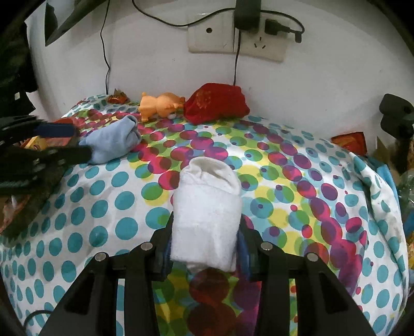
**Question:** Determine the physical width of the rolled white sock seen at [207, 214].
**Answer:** Approximately 0.039 m

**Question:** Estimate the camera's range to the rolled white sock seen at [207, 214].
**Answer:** Approximately 0.083 m

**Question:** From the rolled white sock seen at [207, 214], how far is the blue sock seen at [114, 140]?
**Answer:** Approximately 0.167 m

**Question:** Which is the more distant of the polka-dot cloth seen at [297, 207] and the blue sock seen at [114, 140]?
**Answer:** The blue sock

